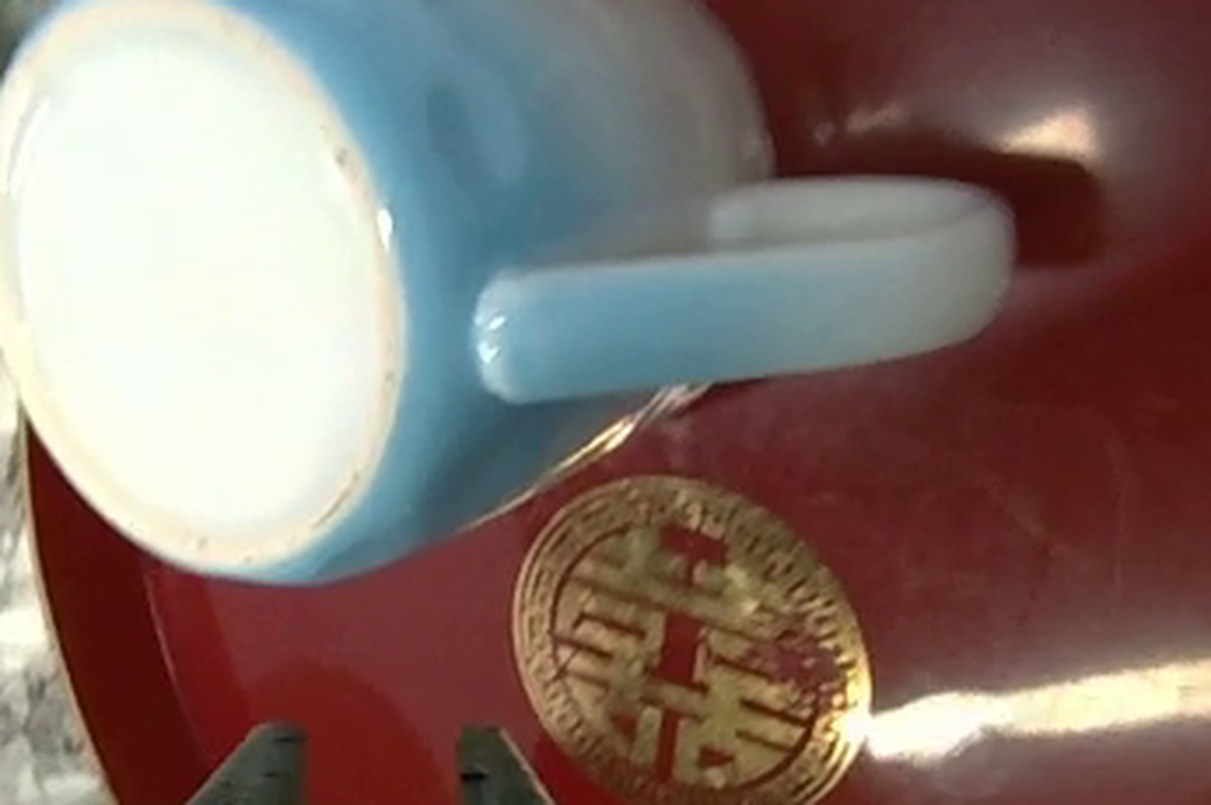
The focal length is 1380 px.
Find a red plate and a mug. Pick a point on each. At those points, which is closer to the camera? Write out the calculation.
Red plate: at (1100, 642), depth ~ 20.8 cm
Mug: at (369, 208), depth ~ 14.7 cm
Comparison: 14.7 < 20.8
Answer: mug
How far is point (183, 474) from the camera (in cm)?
17.7
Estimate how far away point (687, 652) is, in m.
0.251
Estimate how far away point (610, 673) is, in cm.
26.3
